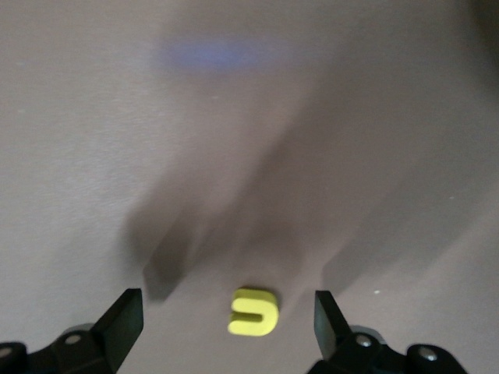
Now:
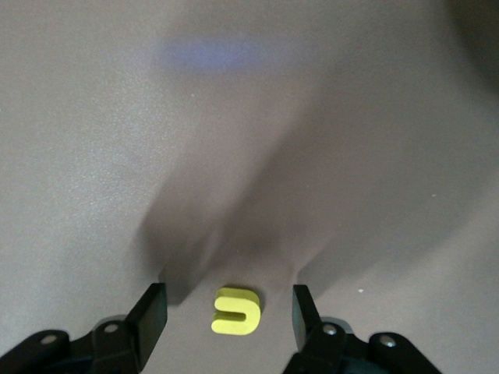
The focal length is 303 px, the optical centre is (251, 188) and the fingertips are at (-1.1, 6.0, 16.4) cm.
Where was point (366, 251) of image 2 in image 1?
[383, 253]
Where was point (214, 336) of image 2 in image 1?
[231, 337]
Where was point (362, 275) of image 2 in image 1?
[380, 277]
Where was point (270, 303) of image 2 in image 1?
[287, 304]
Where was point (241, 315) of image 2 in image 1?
[258, 316]
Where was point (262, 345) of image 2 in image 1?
[279, 346]
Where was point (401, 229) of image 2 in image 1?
[419, 231]
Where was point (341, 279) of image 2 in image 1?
[358, 280]
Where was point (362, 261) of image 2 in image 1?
[380, 263]
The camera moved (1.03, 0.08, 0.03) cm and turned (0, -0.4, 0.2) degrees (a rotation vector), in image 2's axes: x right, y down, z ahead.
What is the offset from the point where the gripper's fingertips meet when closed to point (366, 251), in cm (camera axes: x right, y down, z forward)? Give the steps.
Same point in image 1: (383, 253)
Lens distortion: small
With the camera's turn undone = (383, 253) rotated by (0, 0.4, -0.2) degrees = (386, 253)
Parallax in x = 386 - 366 = 20 px
Pixels from centre = 386 - 251 = 135 px
Depth = (focal length · move right - pixels from centre · move ahead) / parallax = (303 · 1.03 - 135 · 0.03) / 20 = (312.09 - 4.05) / 20 = 308.04 / 20 = 15.4 cm
Right of the camera = (x - centre x) · depth / focal length = (366 - 251) · 15.4 / 303 = 5.8 cm
Down from the camera = (y - centre y) · depth / focal length = (251 - 188) · 15.4 / 303 = 3.2 cm
From the fingertips = (right, down, depth) - fingertips = (5.8, 3.2, 15.4) - (-1.1, 6.0, 16.4) = (6.9, -2.8, -1.0) cm
Between the fingers? no
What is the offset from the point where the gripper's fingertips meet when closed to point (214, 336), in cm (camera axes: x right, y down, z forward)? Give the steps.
Same point in image 1: (231, 337)
Lens distortion: small
With the camera's turn undone = (231, 337) rotated by (0, 0.4, -0.2) degrees = (234, 337)
Parallax in x = 234 - 214 = 20 px
Pixels from centre = 234 - 251 = -17 px
Depth = (focal length · move right - pixels from centre · move ahead) / parallax = (303 · 1.03 - (-17) · 0.03) / 20 = (312.09 - (-0.51)) / 20 = 312.6 / 20 = 15.6 cm
Right of the camera = (x - centre x) · depth / focal length = (214 - 251) · 15.6 / 303 = -1.9 cm
Down from the camera = (y - centre y) · depth / focal length = (336 - 188) · 15.6 / 303 = 7.6 cm
From the fingertips = (right, down, depth) - fingertips = (-1.9, 7.6, 15.6) - (-1.1, 6.0, 16.4) = (-0.8, 1.6, -0.8) cm
Between the fingers? maybe
